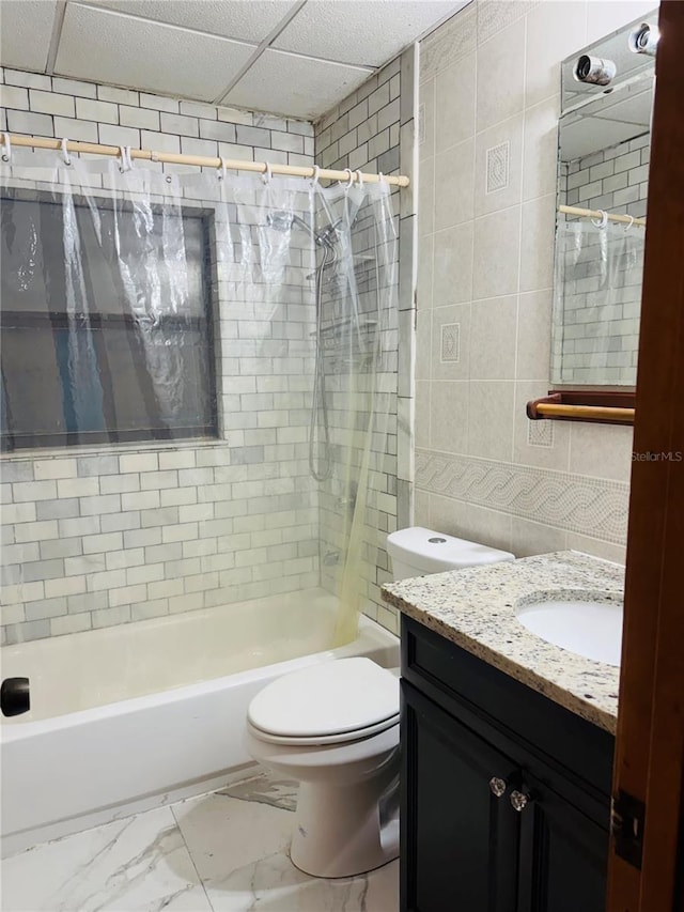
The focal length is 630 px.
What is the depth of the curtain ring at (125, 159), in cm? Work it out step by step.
Endpoints: (125, 146), (125, 172)
Real size ≈ 7.9 cm
Size in the image = 172 - 146 = 26 px
Depth = focal length * real size / size in the image = 630 * 7.9 / 26 = 191.4 cm
